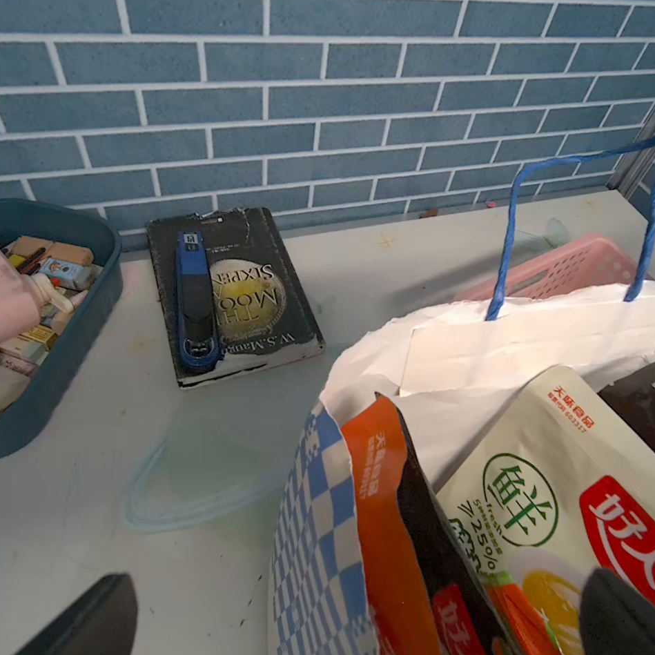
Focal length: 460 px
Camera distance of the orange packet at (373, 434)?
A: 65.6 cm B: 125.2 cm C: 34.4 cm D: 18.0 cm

D

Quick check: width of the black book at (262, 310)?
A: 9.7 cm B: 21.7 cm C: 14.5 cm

C

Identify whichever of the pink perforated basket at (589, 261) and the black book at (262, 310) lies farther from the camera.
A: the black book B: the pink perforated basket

B

